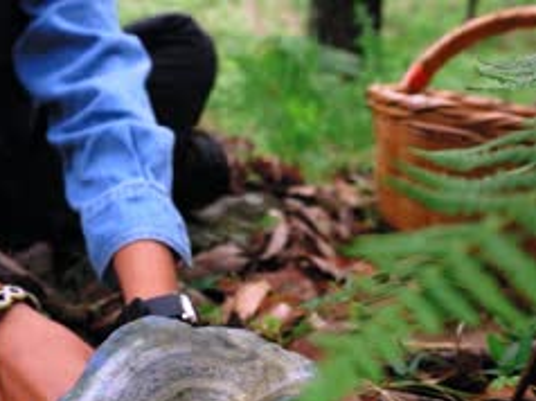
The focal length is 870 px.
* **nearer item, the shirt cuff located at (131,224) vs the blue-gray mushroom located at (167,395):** the blue-gray mushroom
